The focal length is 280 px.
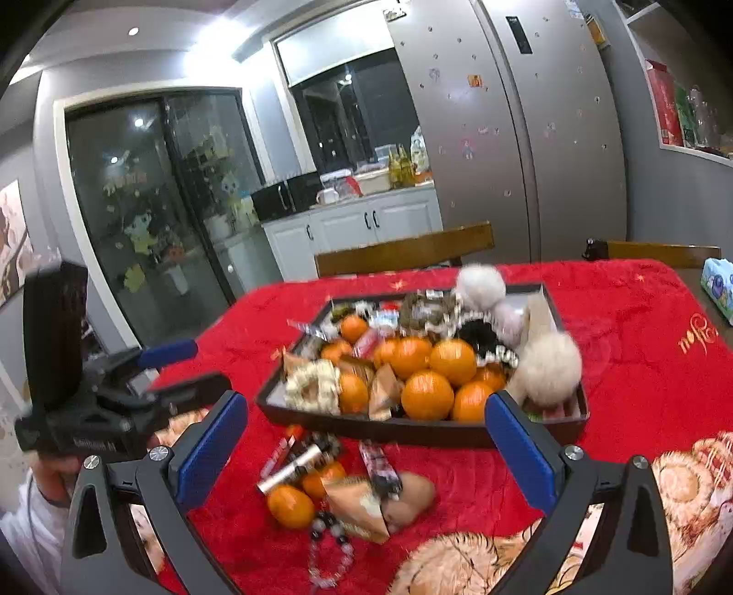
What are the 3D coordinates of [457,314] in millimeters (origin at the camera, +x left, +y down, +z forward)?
(-89, 4, 265)

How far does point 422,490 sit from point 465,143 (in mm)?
1169

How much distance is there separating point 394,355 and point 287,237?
1.920 metres

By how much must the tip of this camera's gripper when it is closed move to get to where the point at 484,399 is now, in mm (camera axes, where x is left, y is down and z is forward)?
(-90, 32, 67)

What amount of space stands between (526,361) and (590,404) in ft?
0.312

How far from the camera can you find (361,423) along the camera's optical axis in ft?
0.737

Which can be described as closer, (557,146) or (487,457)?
(487,457)

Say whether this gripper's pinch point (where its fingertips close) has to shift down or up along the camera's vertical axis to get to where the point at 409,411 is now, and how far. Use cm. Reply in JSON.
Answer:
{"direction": "down", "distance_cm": 4.0}

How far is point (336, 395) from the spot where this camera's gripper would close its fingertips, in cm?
11.6

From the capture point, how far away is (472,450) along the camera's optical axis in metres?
0.203

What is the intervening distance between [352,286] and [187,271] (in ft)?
4.993

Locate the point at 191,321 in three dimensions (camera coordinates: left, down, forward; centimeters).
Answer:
(113.7, 6.9, 158.6)

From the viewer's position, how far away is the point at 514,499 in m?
0.152

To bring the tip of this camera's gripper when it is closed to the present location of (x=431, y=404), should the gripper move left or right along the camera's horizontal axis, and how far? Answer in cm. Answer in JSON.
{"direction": "right", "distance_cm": 4.7}

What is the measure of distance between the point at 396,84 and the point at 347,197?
0.925 meters

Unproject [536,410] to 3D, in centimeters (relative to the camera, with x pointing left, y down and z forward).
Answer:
(-14.4, 8.4, 19.5)

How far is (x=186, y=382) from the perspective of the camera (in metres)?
0.130

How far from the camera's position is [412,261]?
0.774 m

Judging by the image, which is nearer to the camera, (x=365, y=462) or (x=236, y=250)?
(x=365, y=462)

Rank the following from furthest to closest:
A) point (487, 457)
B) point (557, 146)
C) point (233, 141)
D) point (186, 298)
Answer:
1. point (233, 141)
2. point (186, 298)
3. point (557, 146)
4. point (487, 457)

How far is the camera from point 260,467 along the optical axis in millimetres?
237

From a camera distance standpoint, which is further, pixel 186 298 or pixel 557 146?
pixel 186 298

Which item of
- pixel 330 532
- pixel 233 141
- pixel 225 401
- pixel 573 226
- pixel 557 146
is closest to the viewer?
pixel 225 401

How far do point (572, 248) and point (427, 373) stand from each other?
1192 mm

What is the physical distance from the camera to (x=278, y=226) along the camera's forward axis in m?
1.958

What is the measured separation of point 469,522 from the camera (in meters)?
0.150

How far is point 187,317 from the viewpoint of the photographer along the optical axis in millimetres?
1558
